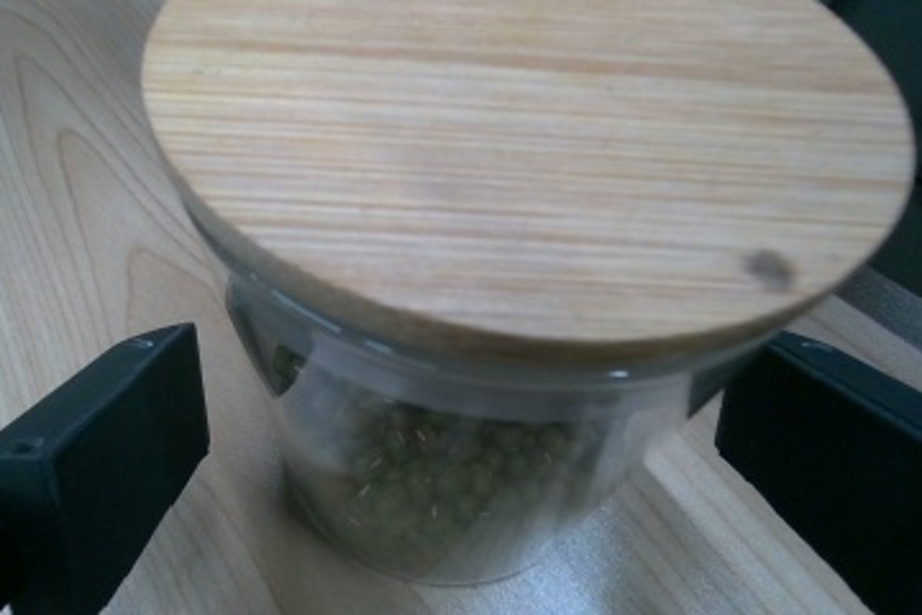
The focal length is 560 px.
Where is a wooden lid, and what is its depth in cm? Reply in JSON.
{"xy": [572, 180], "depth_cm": 5.2}
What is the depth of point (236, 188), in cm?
5.0
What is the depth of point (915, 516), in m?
0.061
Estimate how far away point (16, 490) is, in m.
0.057
